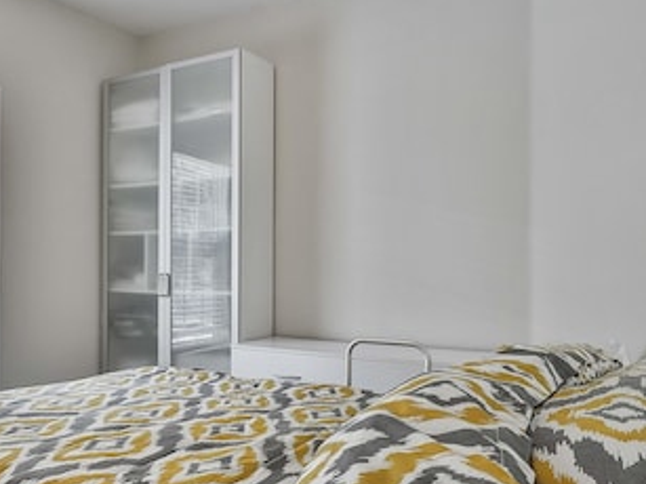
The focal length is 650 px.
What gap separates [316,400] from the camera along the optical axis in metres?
2.11

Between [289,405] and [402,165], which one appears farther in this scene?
[402,165]

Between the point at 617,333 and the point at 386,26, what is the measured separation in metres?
1.84

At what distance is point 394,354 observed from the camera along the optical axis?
10.8 feet

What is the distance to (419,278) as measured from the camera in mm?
3402

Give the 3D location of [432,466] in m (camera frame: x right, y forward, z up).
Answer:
(0.15, 1.00, -0.33)

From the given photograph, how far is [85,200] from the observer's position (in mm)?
3710

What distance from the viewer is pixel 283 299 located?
147 inches

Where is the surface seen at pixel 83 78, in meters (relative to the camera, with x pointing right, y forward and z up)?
(-1.44, 3.73, 0.98)

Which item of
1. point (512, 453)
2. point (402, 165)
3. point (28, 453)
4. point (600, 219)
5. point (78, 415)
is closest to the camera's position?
point (512, 453)

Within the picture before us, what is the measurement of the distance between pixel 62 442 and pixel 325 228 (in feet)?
7.63

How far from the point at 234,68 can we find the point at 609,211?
189cm

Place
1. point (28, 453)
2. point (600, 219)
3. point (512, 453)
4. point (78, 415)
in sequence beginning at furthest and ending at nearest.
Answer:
point (600, 219), point (78, 415), point (28, 453), point (512, 453)

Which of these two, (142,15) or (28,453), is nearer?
(28,453)

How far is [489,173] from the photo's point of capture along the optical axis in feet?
10.8

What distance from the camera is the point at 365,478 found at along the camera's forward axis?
987 mm

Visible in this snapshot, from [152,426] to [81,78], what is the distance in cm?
270

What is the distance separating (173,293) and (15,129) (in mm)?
1249

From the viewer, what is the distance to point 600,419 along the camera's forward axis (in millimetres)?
1221

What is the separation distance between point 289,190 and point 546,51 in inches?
55.1

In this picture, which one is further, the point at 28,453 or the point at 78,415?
the point at 78,415

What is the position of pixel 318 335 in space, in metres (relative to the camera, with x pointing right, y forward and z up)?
(-0.04, 3.62, -0.52)

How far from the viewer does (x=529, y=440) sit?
1177mm
